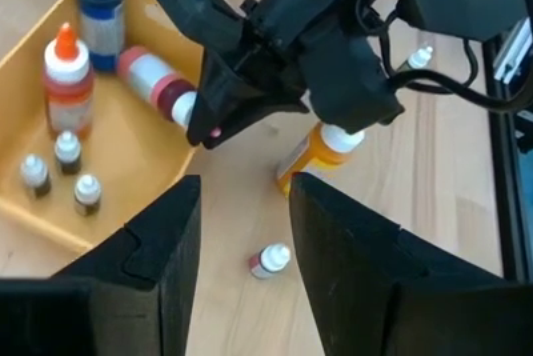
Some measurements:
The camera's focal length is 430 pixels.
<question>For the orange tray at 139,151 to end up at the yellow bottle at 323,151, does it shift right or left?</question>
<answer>Right</answer>
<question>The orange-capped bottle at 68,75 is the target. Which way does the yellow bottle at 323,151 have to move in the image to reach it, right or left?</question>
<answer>Left</answer>
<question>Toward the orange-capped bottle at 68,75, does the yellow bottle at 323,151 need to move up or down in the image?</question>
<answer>Up</answer>
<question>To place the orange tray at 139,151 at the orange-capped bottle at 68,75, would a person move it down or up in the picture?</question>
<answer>Up</answer>
